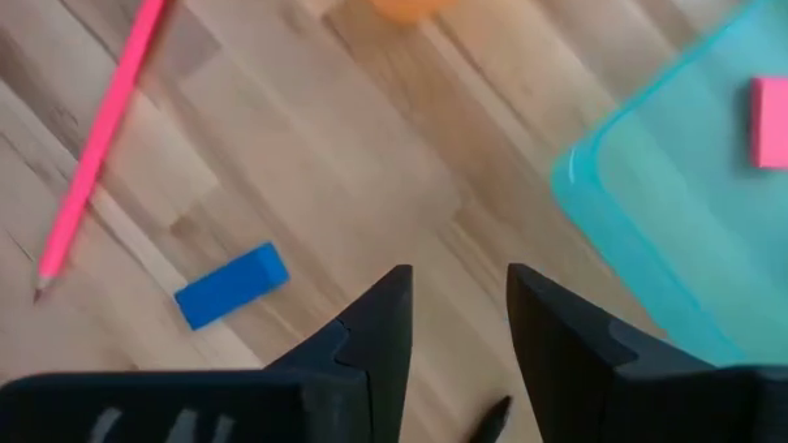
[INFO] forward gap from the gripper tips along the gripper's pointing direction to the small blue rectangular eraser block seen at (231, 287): 7.7 cm
